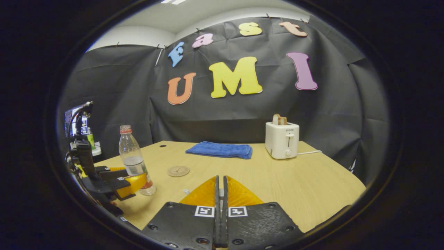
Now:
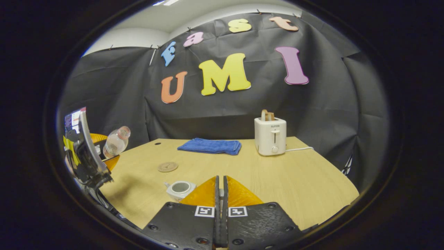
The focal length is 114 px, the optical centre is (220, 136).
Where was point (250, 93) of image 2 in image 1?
[262, 98]
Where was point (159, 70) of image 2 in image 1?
[166, 71]
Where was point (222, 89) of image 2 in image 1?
[232, 92]
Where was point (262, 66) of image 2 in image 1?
[273, 71]
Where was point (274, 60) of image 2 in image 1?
[285, 65]
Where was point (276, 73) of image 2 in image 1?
[287, 78]
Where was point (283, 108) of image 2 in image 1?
[293, 113]
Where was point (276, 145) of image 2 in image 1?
[290, 149]
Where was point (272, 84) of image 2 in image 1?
[283, 89]
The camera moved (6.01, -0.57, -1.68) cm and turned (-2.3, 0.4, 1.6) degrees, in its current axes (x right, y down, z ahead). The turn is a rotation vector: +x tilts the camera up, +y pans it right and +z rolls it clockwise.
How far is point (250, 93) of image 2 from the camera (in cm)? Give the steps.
Same point in image 1: (262, 98)
Lens distortion: too large to triangulate
Depth ≈ 67.9 cm
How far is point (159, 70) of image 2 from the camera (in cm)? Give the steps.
Same point in image 1: (166, 71)
Lens distortion: too large to triangulate
Depth ≈ 104.4 cm
